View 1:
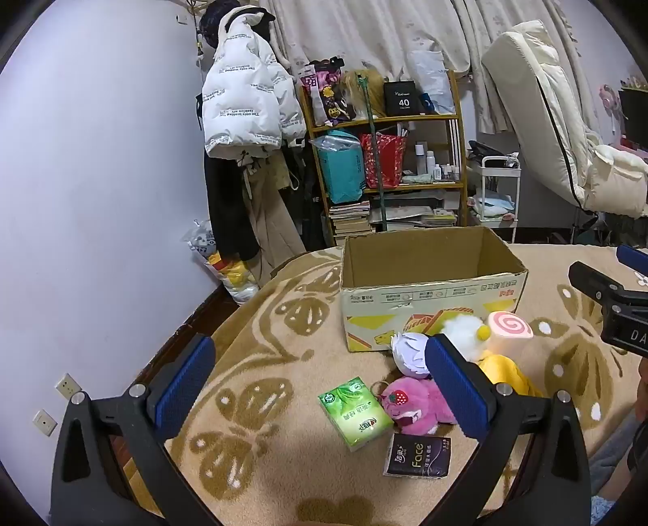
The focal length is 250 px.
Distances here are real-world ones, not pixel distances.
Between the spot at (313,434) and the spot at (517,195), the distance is 1127mm.
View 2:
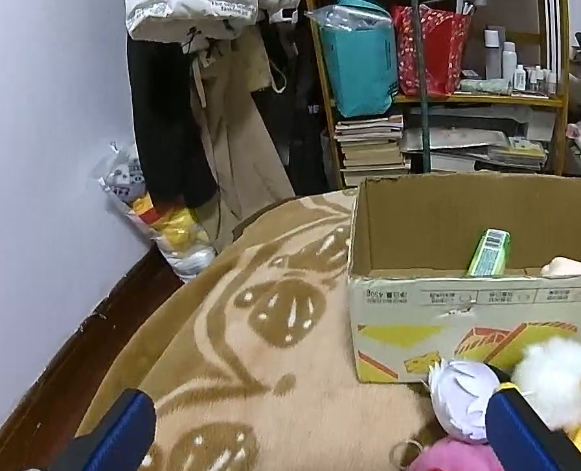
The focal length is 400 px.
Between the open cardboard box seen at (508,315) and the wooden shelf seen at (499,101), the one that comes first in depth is the open cardboard box.
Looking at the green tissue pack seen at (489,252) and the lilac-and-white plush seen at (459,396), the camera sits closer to the lilac-and-white plush.
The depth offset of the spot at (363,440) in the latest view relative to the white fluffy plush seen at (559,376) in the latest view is 79mm.
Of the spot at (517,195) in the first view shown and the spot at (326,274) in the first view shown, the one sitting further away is the spot at (517,195) in the first view shown.
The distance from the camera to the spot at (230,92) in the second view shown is 1043mm.
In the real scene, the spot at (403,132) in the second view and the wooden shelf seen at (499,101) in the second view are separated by 296mm, point to point.
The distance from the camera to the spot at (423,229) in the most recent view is 369mm.
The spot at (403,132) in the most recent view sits 1099mm from the camera.
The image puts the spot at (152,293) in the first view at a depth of 910mm.
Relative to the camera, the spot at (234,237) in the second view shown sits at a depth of 1179mm.
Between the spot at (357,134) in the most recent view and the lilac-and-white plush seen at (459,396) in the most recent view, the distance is 965mm.
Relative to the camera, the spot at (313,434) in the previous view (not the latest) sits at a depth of 239mm.
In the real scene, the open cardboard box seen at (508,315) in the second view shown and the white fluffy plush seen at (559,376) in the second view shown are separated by 56mm, point to point.
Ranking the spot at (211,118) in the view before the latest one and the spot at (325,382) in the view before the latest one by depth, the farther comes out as the spot at (211,118) in the view before the latest one.
